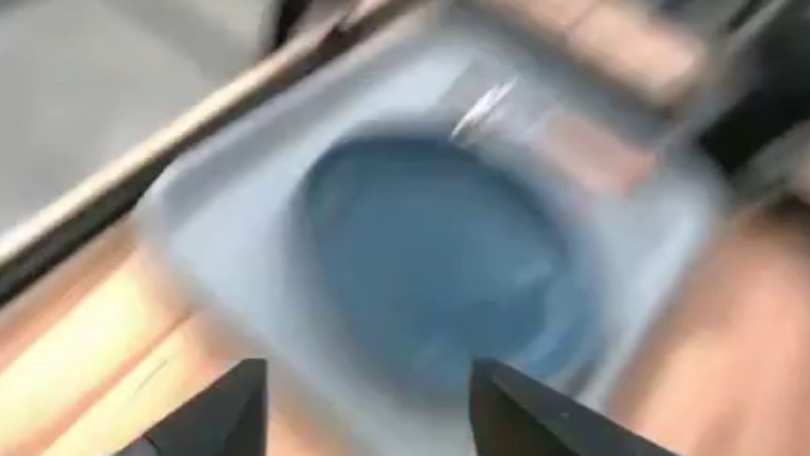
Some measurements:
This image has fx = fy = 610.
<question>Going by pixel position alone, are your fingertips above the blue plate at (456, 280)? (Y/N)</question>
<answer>N</answer>
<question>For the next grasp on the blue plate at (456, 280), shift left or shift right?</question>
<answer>right</answer>
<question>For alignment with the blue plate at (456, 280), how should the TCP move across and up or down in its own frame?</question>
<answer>3.9 in to the right, 4.4 in down</answer>
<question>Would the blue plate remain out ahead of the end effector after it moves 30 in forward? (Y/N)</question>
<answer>N</answer>
